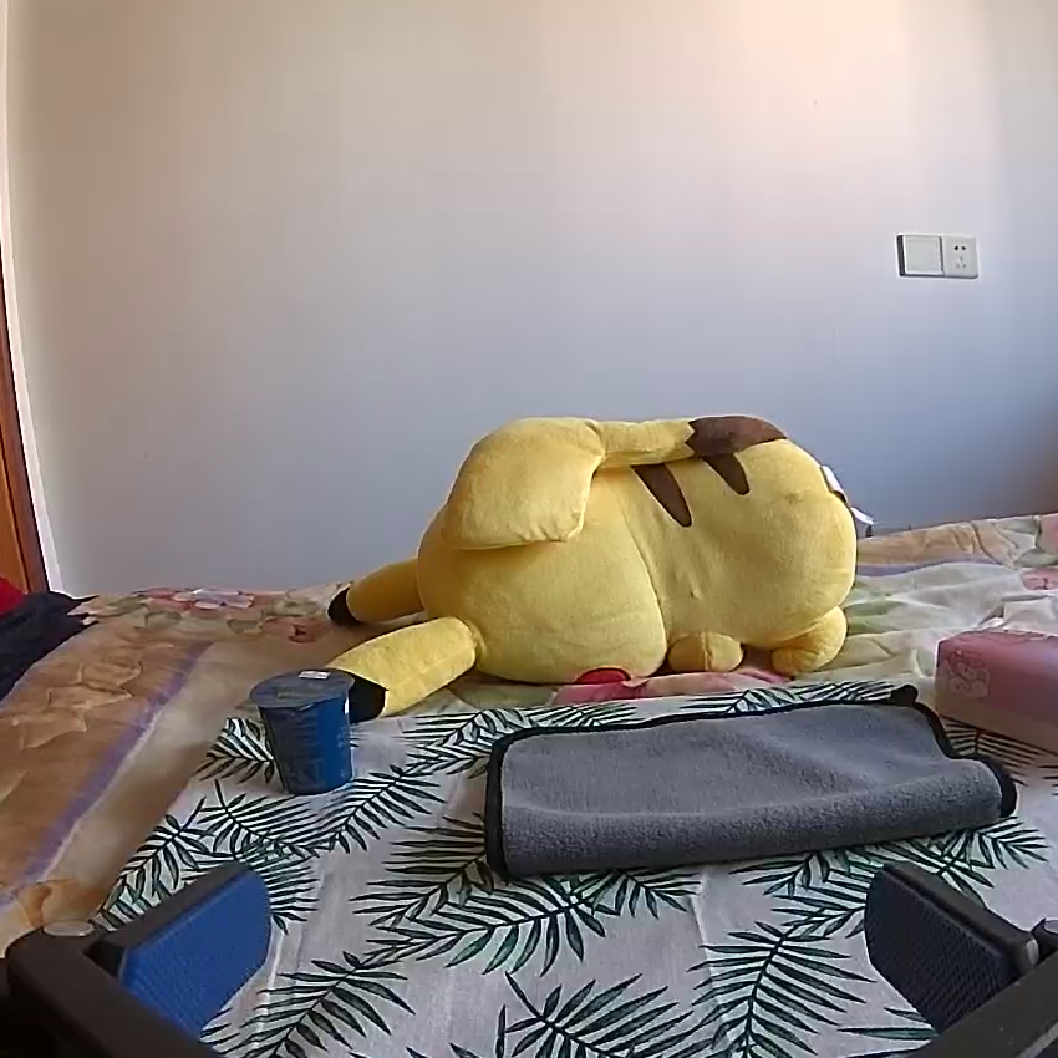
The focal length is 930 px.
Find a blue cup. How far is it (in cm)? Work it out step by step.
Pixel: (308, 731)
Edges: (301, 671), (301, 794)
Span in pixels = 794 − 671 = 123 px
Actual span ≈ 7.8 cm
Depth = focal length × actual span ÷ span in pixels = 930 × 7.8 ÷ 123 = 59.0 cm
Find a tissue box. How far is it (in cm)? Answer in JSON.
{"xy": [1052, 697], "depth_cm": 53.3}
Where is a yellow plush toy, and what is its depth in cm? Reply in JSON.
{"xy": [641, 565], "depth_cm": 75.0}
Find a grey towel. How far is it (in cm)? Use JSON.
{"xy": [741, 789], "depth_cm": 51.3}
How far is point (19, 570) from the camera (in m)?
1.64
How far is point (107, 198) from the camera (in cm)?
152.1
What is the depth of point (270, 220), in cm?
155.9
